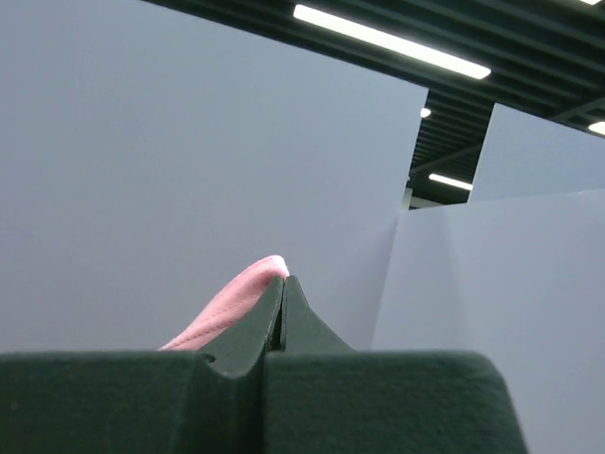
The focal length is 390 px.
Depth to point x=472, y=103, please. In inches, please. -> roughly 107.6 in
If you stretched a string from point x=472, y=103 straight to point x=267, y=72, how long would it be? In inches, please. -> roughly 93.9 in
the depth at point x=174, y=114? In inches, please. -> roughly 29.8 in
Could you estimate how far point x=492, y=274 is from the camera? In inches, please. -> roughly 21.0 in
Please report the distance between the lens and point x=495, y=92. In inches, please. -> roughly 103.0 in
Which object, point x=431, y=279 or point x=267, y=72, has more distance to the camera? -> point x=267, y=72
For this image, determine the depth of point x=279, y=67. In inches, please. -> roughly 31.0 in
